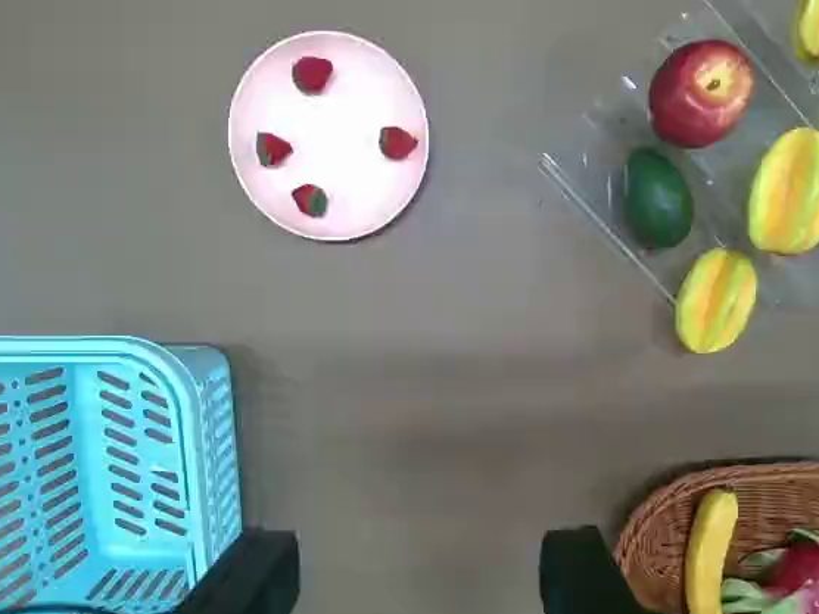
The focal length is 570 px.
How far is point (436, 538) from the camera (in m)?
0.674
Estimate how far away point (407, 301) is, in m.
0.619
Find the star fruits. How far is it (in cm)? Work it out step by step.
Location: (715, 301)
Opposite edges: (692, 352), (737, 252)
Size in the image = √((737 − 692)² + (352 − 252)²) = 110 px
Real size ≈ 10.4 cm
Distance from the camera = focal length × real size / size in the image = 570 × 10.4 / 110 = 53.9 cm
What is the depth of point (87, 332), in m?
0.616
